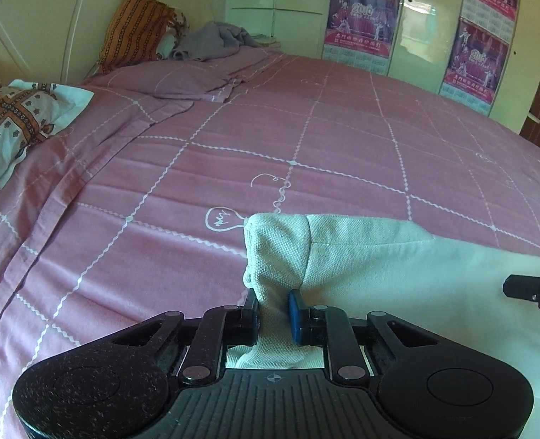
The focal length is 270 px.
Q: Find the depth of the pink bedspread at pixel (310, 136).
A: Estimated at 37.6cm.
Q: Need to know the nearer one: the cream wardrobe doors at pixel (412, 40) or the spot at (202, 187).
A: The spot at (202, 187) is the nearer one.
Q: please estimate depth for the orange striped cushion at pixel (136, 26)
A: Close to 51.8cm.
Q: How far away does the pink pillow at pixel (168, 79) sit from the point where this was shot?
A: Estimated at 47.4cm.
